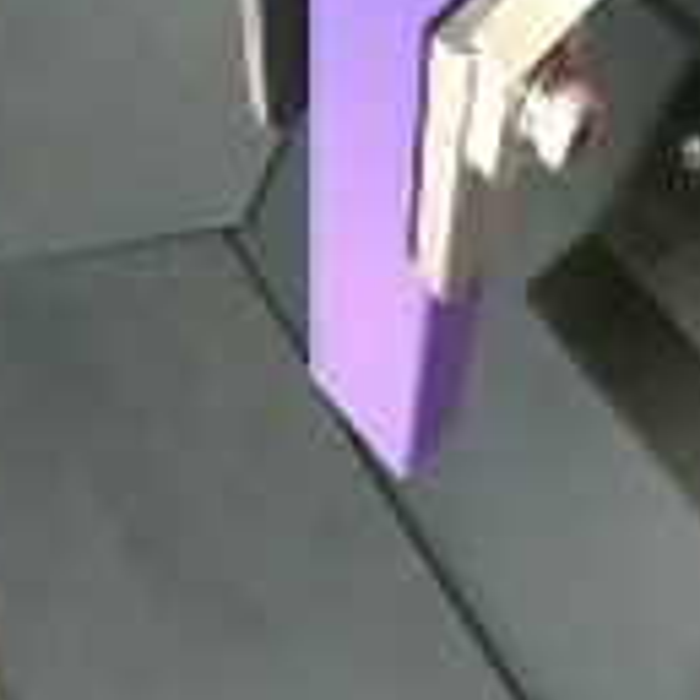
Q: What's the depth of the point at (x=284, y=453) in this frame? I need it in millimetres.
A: 461 mm.
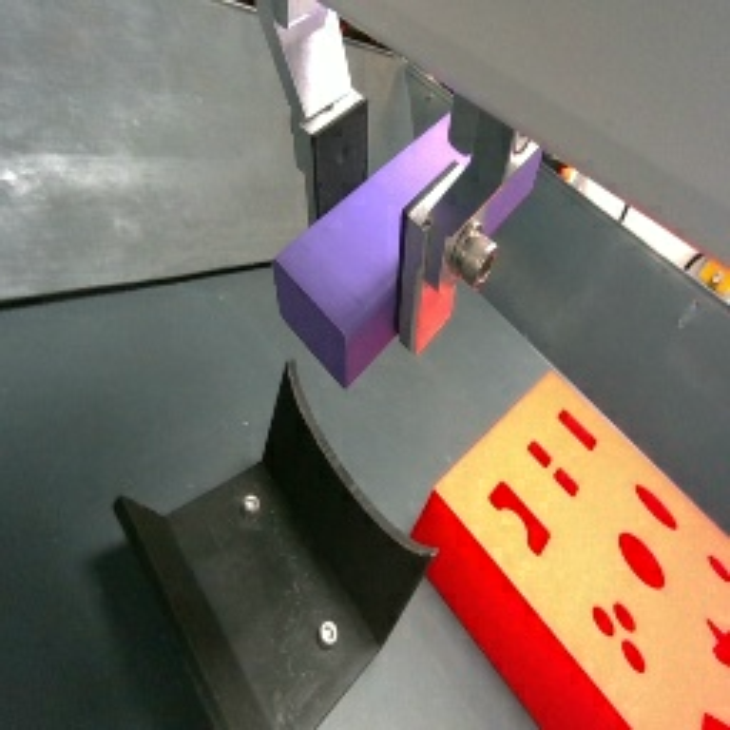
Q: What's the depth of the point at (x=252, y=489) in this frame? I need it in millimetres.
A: 289 mm.
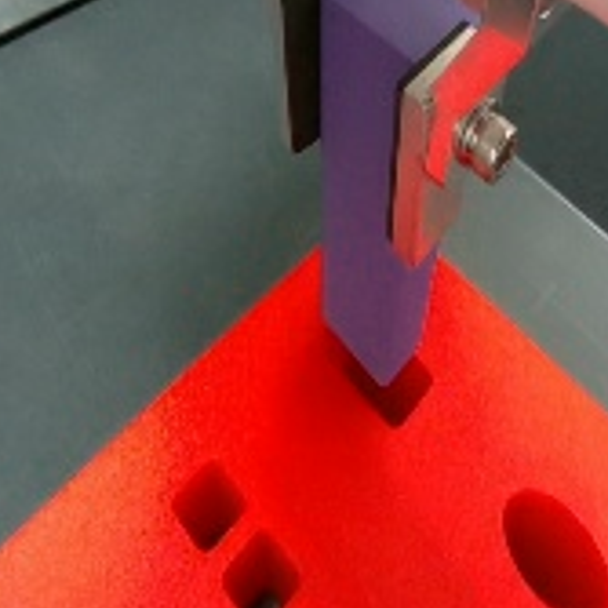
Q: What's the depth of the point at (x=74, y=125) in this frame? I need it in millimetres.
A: 334 mm.
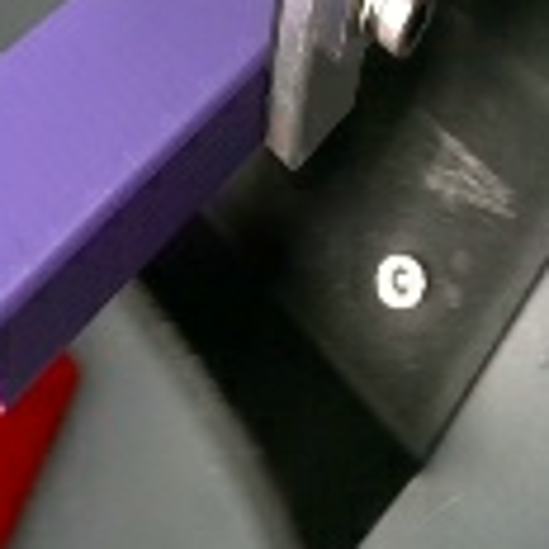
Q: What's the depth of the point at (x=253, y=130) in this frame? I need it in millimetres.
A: 156 mm.
